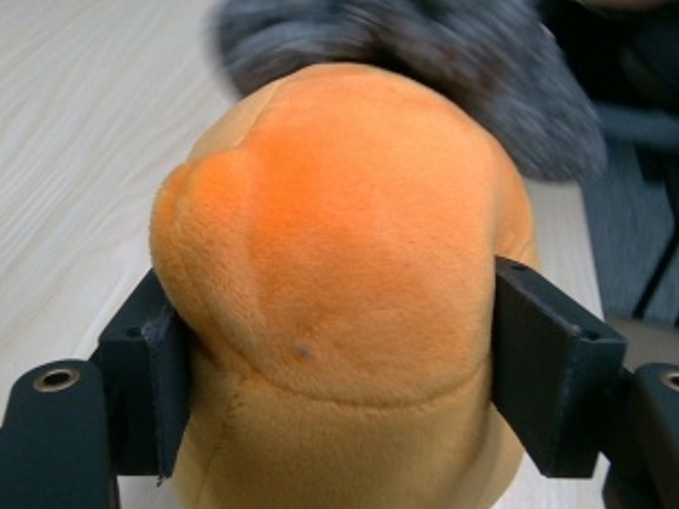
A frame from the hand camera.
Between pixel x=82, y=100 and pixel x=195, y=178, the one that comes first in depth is pixel x=195, y=178.
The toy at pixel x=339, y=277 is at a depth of 7.3 cm.
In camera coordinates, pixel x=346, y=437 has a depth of 7.5 cm.
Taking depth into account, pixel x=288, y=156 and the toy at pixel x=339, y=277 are 2.2 cm apart.
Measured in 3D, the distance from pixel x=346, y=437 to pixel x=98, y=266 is 20.3 cm.
